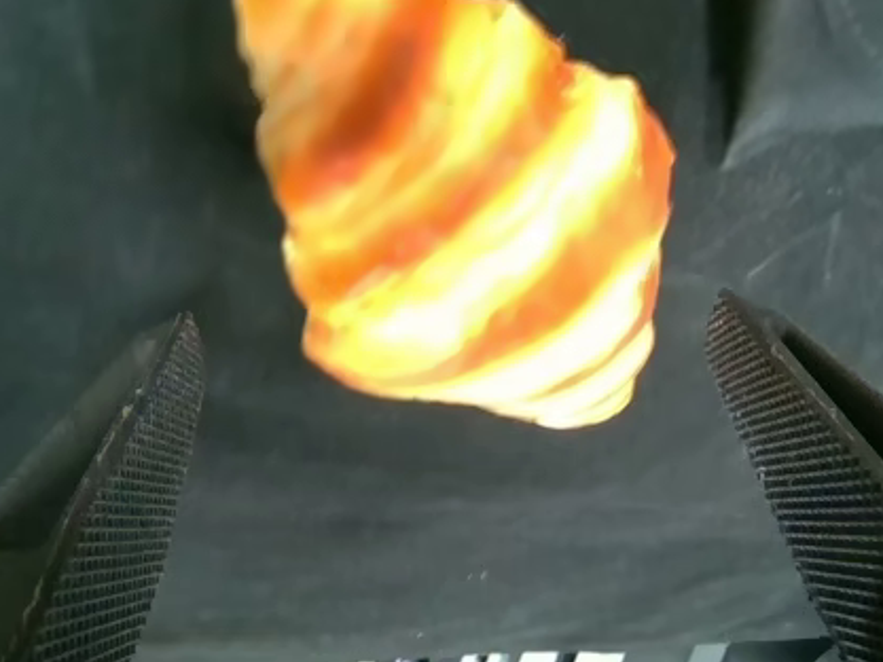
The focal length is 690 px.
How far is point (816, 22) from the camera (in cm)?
12.6
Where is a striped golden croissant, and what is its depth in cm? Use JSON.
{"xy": [466, 157], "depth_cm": 11.2}
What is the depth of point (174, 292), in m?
0.156
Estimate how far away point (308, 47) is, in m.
0.106
